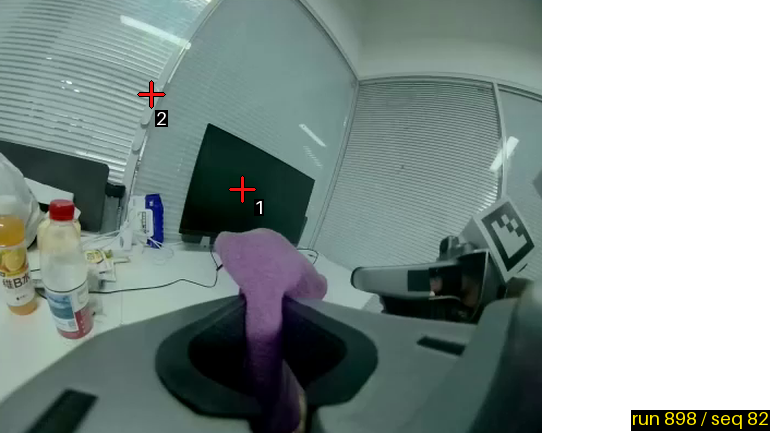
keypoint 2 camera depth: 40.4 centimetres
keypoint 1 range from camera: 58.7 centimetres
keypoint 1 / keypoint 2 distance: 47.3 centimetres
